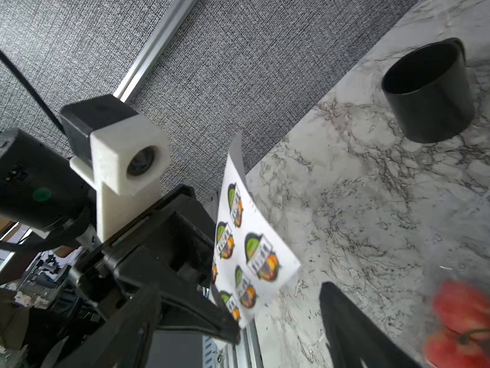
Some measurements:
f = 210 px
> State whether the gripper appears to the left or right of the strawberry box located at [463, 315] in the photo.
Left
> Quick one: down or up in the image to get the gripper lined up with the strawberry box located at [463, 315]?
Down
